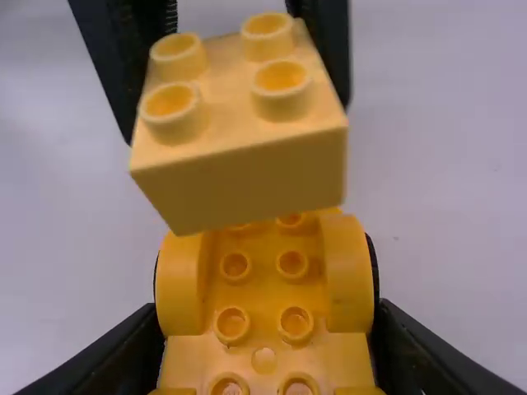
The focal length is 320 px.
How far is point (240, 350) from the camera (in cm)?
7.4
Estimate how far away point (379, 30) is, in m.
0.21
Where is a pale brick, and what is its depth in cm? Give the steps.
Position in the image: (248, 176)
Edge pixels: (131, 143), (339, 102)
Size in the image = sqrt((339 - 131)^2 + (143 - 102)^2) = 212 px
Real size: about 3.1 cm
Depth = focal length * real size / size in the image = 320 * 3.1 / 212 = 4.7 cm
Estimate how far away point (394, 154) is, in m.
0.14
